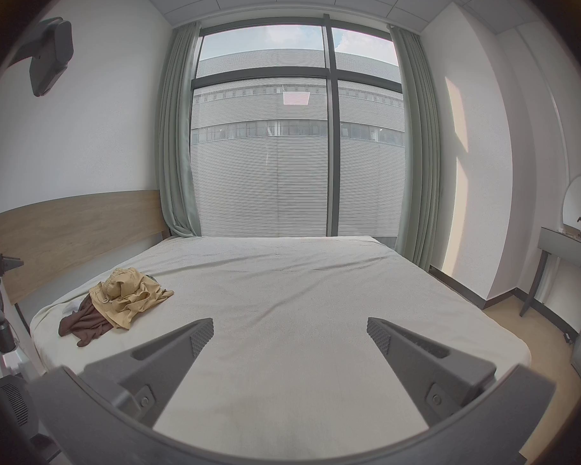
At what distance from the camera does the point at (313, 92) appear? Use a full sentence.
From the viewpoint of this photo, the point at (313, 92) is 133.9 centimetres away.
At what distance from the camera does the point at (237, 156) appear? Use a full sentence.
From the viewpoint of this photo, the point at (237, 156) is 144.5 centimetres away.
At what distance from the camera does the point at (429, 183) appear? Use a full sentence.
From the viewpoint of this photo, the point at (429, 183) is 126.1 centimetres away.
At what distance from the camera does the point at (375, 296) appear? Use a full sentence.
From the viewpoint of this photo, the point at (375, 296) is 58.1 centimetres away.
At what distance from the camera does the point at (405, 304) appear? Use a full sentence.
From the viewpoint of this photo, the point at (405, 304) is 50.8 centimetres away.
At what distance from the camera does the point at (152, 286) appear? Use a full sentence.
From the viewpoint of this photo, the point at (152, 286) is 53.0 centimetres away.
